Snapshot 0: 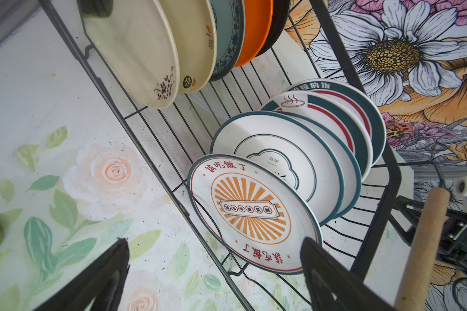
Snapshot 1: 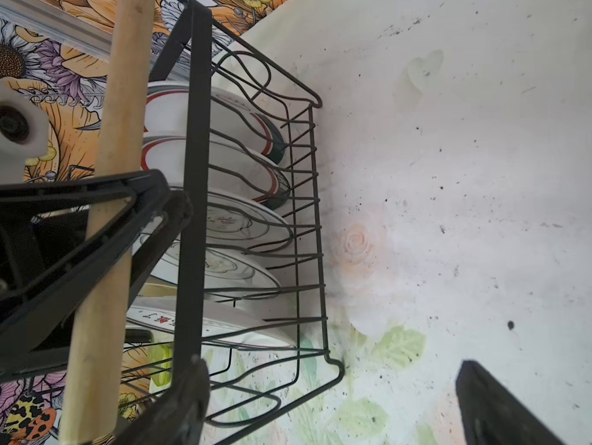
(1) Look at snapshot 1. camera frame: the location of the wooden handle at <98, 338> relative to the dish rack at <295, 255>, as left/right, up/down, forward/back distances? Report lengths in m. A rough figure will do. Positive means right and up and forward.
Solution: -0.06, 0.00, -0.20
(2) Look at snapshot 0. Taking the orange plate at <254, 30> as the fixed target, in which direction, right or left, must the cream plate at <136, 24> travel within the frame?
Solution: right
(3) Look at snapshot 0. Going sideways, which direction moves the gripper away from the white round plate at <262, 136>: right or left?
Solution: left
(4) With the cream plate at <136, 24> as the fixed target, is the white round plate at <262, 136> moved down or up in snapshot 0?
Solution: up
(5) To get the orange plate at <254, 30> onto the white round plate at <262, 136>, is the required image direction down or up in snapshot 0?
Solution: down
